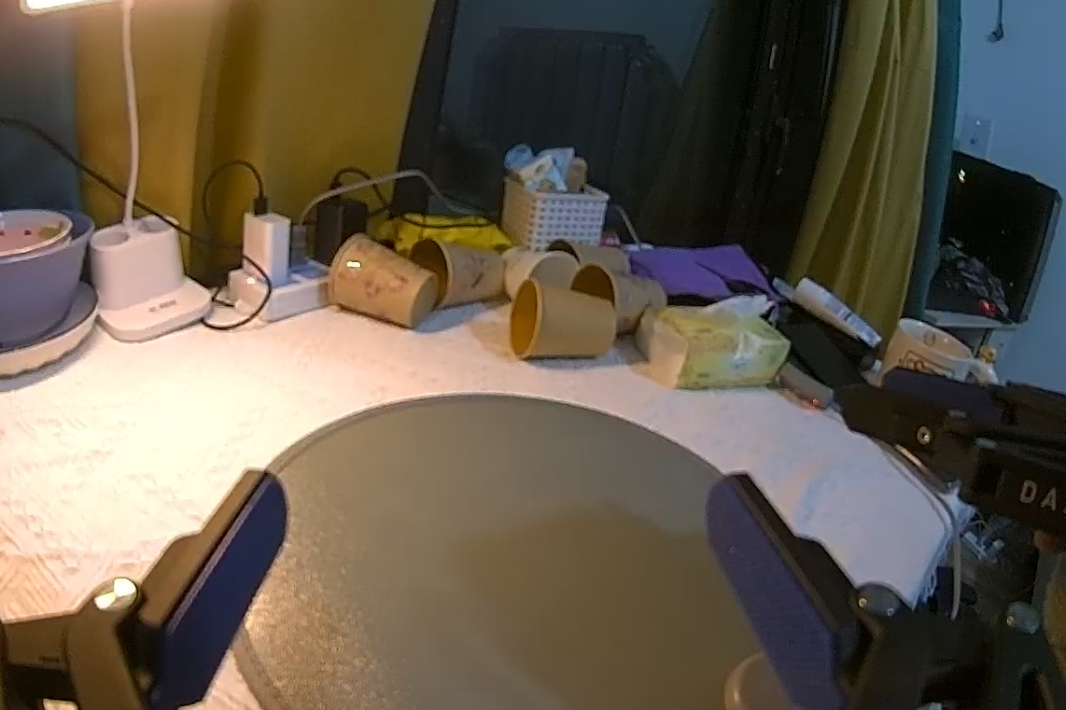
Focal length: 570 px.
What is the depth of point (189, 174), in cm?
46.1
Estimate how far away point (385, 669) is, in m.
0.205
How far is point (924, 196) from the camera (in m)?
0.952
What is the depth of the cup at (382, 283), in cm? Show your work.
Actual size ~ 6.1 cm
Endpoints: (366, 313), (399, 255)
Apparent size = sqrt((399 - 366)**2 + (313 - 255)**2) = 67 px
Distance from the camera = focal length * actual size / apparent size = 570 * 6.1 / 67 = 51.9 cm
